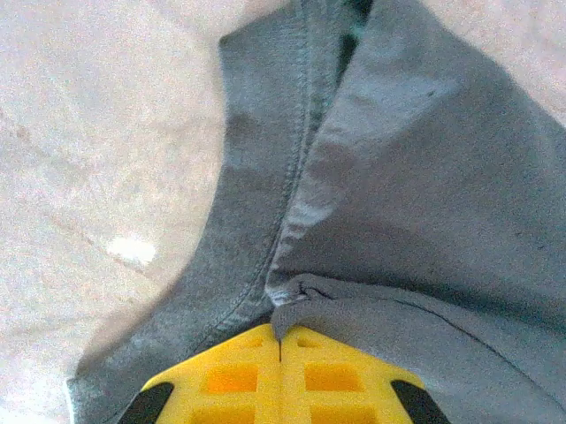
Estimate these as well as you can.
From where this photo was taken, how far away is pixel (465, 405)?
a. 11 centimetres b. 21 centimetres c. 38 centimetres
a. 11 centimetres
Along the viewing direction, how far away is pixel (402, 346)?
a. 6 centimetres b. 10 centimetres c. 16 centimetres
b. 10 centimetres
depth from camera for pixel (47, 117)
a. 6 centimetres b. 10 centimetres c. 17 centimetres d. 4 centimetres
b. 10 centimetres
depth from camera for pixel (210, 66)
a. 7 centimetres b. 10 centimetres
b. 10 centimetres
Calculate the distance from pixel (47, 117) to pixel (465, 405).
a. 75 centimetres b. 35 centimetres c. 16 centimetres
c. 16 centimetres
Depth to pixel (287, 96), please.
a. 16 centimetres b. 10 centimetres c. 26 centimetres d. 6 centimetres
b. 10 centimetres
